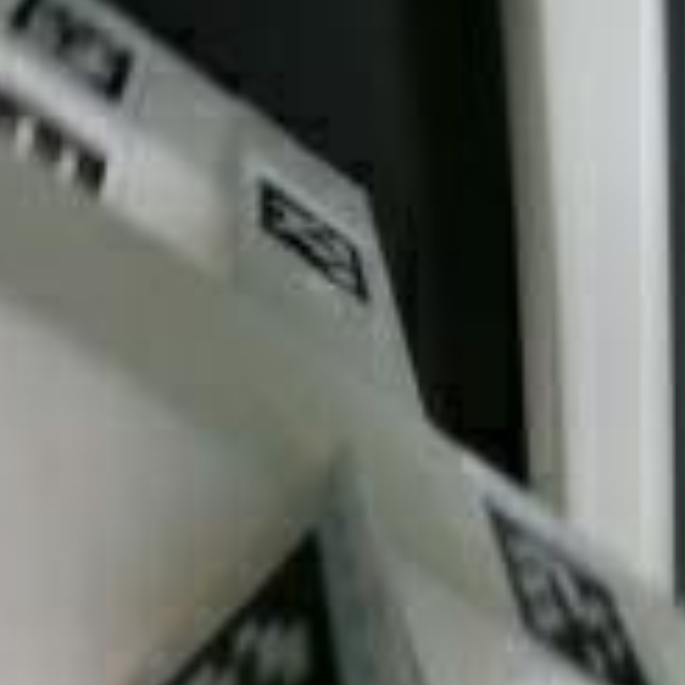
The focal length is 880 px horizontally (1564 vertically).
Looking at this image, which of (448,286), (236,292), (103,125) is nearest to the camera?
(236,292)

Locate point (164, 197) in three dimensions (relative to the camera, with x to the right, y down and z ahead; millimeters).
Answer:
(-31, -14, 152)

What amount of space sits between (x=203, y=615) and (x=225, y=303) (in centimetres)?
2.9

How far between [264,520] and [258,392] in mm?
12

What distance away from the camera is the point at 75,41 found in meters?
0.160

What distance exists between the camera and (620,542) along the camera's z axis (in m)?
0.175

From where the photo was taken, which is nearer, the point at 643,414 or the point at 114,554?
the point at 114,554

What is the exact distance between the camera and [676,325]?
203 millimetres

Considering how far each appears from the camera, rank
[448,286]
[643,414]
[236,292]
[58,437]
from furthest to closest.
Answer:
1. [448,286]
2. [643,414]
3. [236,292]
4. [58,437]

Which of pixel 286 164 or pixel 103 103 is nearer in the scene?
pixel 103 103

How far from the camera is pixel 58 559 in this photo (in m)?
0.091

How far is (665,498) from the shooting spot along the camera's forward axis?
0.175 m

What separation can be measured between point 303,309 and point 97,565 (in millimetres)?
47

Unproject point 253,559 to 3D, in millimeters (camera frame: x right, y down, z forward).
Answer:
(-9, 12, 89)

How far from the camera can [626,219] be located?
0.163 meters

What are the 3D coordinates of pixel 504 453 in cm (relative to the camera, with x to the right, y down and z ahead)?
(3.7, 1.5, 20.6)

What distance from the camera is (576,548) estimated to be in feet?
0.402

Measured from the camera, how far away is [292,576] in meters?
0.082

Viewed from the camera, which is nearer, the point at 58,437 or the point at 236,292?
the point at 58,437

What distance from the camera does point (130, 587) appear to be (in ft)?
0.302

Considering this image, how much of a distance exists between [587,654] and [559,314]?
0.068 metres
